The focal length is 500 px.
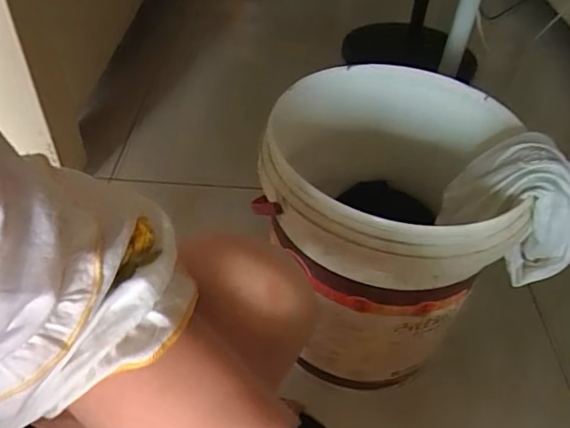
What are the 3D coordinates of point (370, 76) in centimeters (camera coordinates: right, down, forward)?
(11.0, -17.6, 63.5)

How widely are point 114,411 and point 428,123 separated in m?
0.548

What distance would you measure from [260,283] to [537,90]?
1416mm

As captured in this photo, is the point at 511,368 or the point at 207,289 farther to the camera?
the point at 511,368

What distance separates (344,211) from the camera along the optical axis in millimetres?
465

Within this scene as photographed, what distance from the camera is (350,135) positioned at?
28.05 inches

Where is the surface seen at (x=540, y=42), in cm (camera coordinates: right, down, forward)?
(68.3, -45.8, 131.1)

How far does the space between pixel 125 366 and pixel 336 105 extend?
1.645 ft

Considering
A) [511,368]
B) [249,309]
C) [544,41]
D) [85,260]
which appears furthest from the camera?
[544,41]

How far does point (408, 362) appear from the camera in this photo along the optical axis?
25.70 inches

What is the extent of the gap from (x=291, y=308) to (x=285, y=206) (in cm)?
22.1

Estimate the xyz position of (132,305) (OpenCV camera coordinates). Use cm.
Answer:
(-7.4, 4.4, 24.3)

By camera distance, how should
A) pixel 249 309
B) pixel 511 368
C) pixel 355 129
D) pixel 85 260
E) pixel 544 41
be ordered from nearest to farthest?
pixel 85 260 → pixel 249 309 → pixel 355 129 → pixel 511 368 → pixel 544 41

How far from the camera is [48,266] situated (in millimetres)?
208

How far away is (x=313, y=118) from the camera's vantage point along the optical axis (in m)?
0.694

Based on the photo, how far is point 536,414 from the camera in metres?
0.801

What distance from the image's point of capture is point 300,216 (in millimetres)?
505

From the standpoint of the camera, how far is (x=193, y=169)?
125.1 cm

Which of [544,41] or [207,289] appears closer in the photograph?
[207,289]

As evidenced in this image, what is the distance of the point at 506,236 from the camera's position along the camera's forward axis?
48.2 centimetres

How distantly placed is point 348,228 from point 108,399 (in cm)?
28.5

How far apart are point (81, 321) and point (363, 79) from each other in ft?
1.656

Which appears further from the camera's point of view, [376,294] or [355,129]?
[355,129]
